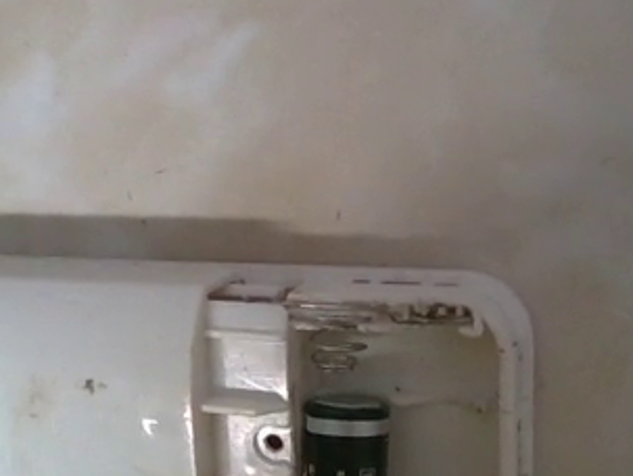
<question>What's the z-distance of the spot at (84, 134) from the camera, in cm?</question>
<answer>around 11.4 cm</answer>
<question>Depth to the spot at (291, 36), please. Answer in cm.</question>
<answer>around 10.2 cm</answer>
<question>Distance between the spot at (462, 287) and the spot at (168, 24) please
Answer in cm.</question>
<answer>around 5.1 cm</answer>
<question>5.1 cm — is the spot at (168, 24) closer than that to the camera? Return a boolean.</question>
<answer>false</answer>
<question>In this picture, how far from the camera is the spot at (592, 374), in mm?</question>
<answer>around 95 mm</answer>
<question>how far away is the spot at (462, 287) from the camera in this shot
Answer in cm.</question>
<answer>around 9.7 cm</answer>
